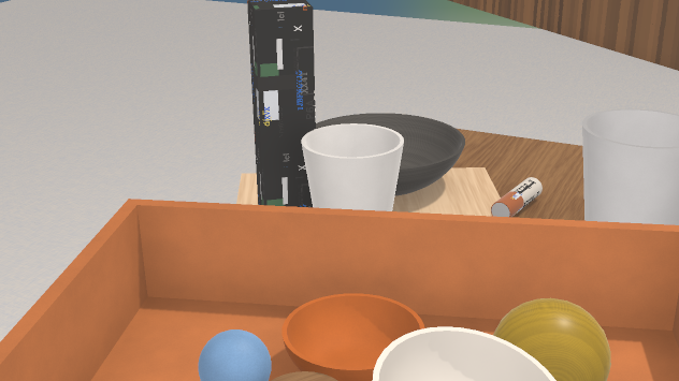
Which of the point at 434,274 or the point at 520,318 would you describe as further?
the point at 434,274

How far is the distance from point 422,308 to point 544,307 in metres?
0.131

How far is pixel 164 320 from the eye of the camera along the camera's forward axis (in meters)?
0.600

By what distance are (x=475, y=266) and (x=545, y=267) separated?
0.045 metres

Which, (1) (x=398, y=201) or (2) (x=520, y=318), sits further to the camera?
(1) (x=398, y=201)

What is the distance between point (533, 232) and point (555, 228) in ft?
0.047

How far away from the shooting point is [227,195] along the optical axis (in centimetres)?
289.4

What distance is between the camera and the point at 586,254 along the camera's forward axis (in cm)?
56.9

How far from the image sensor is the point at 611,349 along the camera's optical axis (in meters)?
0.562

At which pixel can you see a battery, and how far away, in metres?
(517, 198), 0.748 metres

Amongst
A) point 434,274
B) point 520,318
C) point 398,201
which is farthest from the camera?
point 398,201

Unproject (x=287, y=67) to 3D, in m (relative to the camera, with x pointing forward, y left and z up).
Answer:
(0.681, 0.040, 0.095)

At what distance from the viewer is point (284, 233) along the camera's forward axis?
23.39 inches

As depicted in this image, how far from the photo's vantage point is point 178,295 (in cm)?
62.6

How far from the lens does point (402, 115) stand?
0.872 metres

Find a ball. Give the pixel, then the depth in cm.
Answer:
(234, 366), 46.0 cm

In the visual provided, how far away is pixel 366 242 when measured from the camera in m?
0.588

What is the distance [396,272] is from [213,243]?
12.7cm

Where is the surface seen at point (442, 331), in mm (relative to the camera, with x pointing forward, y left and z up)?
(446, -52, -71)
